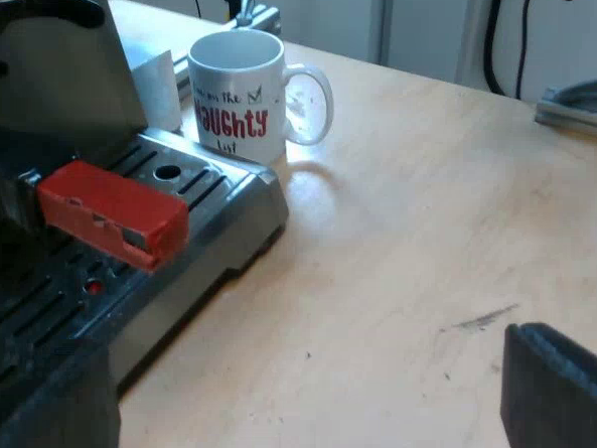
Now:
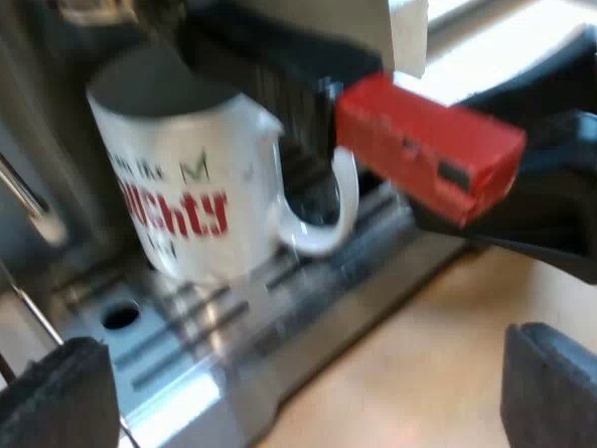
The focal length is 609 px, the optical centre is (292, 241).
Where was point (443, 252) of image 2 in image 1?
[205, 282]
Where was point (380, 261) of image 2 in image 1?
[144, 301]
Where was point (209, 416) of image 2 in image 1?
out of view
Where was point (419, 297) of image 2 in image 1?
[192, 326]
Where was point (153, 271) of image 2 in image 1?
out of view
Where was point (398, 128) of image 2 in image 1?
[87, 206]
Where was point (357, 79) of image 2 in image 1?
[54, 167]
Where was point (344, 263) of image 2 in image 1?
[111, 309]
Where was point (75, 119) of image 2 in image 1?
out of view
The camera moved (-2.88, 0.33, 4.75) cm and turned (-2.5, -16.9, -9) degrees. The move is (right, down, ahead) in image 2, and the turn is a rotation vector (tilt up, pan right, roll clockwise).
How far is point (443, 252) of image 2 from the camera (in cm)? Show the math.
Same point in image 1: (205, 282)
Lens distortion: small
Without the rotation = (205, 282) rotated by (2.5, 16.9, 9) degrees = (382, 255)
Parallax in x = 382 - 443 = -61 px
Pixels from centre = 382 - 292 = 90 px
Depth = (focal length * move right - pixels from centre * move ahead) / parallax = (609 * (-2.88) - 90 * 4.75) / (-61) = (-1753.92 - 427.5) / (-61) = -2181.42 / (-61) = 35.8 cm
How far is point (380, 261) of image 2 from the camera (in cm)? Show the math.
Same point in image 1: (144, 301)
Lens distortion: small
Without the rotation = (144, 301) rotated by (2.5, 16.9, 9) degrees = (321, 264)
Parallax in x = 321 - 380 = -59 px
Pixels from centre = 321 - 292 = 29 px
Depth = (focal length * move right - pixels from centre * move ahead) / parallax = (609 * (-2.88) - 29 * 4.75) / (-59) = (-1753.92 - 137.75) / (-59) = -1891.67 / (-59) = 32.1 cm
